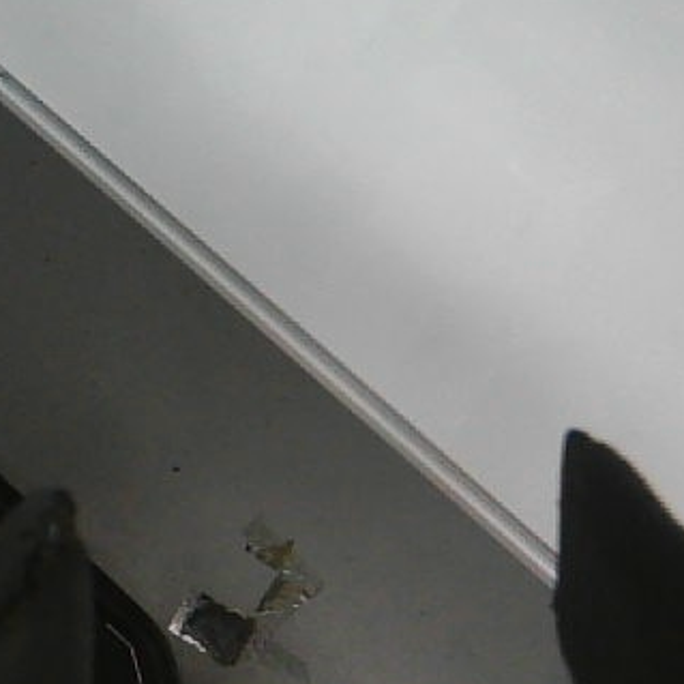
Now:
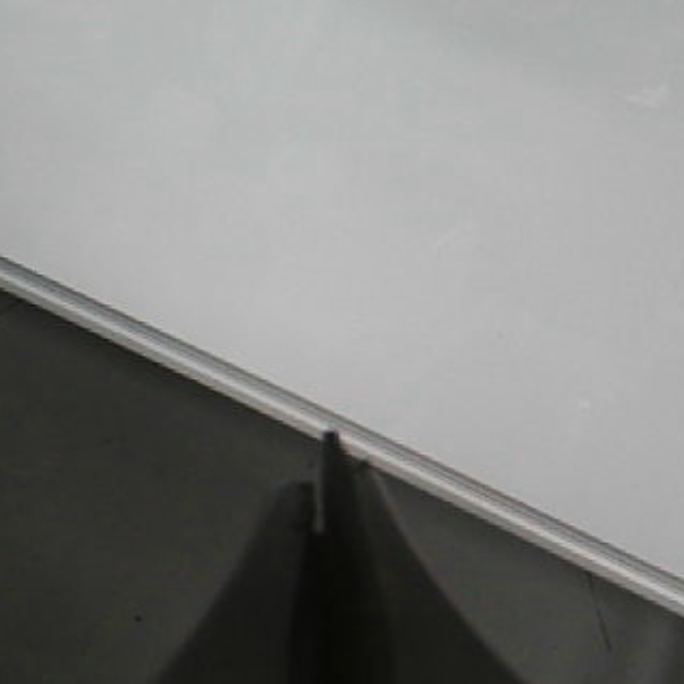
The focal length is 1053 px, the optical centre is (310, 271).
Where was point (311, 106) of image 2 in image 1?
[501, 138]
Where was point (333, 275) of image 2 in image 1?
[469, 310]
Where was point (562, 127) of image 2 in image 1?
out of view
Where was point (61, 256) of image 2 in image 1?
[185, 193]
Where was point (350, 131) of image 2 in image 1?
[536, 179]
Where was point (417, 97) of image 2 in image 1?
[626, 170]
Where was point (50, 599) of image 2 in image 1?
[97, 427]
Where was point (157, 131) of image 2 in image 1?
[321, 107]
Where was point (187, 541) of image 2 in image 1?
[239, 409]
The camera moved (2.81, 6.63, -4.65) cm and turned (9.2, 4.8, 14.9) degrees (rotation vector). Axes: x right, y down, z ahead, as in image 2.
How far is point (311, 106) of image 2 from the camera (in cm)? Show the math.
Match in image 1: (501, 138)
Lens distortion: small
Corrected for the turn = (501, 138) rotated by (-9.2, -4.8, -14.9) degrees = (392, 274)
Shift in y = 274 - 106 = 168 px
Pixels from centre = 274 - 271 = 3 px
Depth = (focal length · move down - pixels from centre · move ahead) / shift = (1053 · 6.63 - 3 · (-4.65)) / 168 = (6981.39 - (-13.95)) / 168 = 6995.34 / 168 = 41.6 cm
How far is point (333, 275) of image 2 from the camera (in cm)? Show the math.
Match in image 1: (469, 310)
Lens distortion: small
Corrected for the turn = (469, 310) rotated by (-9.2, -4.8, -14.9) degrees = (409, 447)
Shift in y = 447 - 275 = 172 px
Pixels from centre = 447 - 271 = 176 px
Depth = (focal length · move down - pixels from centre · move ahead) / shift = (1053 · 6.63 - 176 · (-4.65)) / 172 = (6981.39 - (-818.4)) / 172 = 7799.79 / 172 = 45.3 cm
